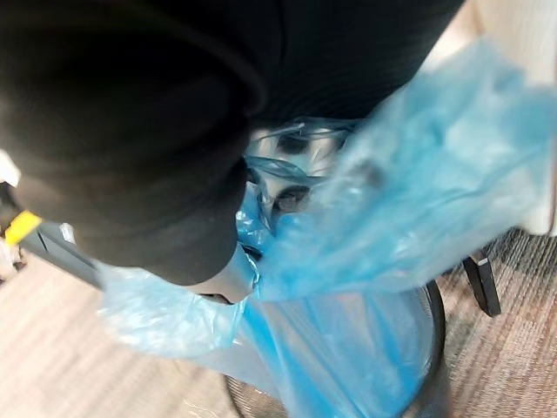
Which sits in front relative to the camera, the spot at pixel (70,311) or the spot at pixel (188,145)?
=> The spot at pixel (188,145).
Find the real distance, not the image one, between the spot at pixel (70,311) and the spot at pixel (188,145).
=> Approx. 1.452 m.
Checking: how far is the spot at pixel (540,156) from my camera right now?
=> Approx. 0.142 m.
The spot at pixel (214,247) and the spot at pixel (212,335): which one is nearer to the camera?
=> The spot at pixel (214,247).
